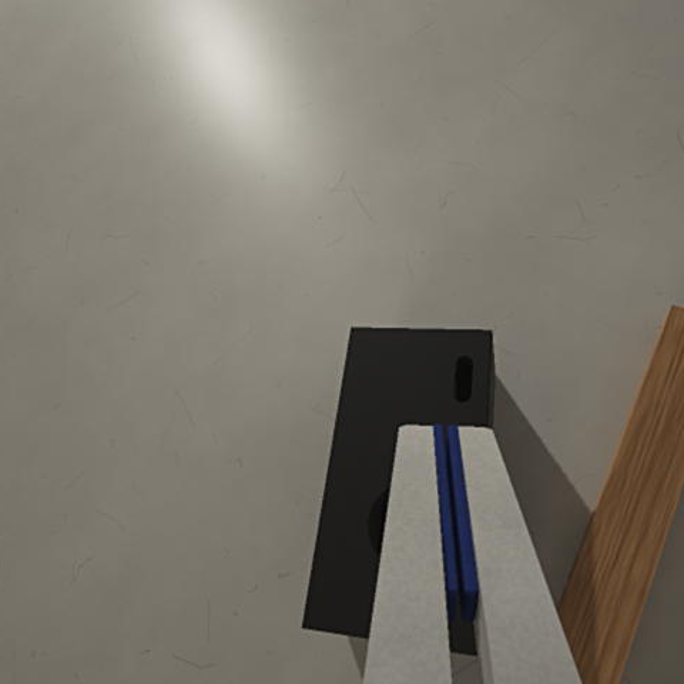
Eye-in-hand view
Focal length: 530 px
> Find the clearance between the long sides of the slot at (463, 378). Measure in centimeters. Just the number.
0.5
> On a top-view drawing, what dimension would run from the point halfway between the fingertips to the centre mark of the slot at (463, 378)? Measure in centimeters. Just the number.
3.1
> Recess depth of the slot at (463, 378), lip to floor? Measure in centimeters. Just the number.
0.9
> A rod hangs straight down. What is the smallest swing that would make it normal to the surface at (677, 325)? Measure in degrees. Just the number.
0
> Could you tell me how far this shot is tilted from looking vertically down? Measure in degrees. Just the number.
30
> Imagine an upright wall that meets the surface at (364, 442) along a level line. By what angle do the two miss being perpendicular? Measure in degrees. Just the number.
0
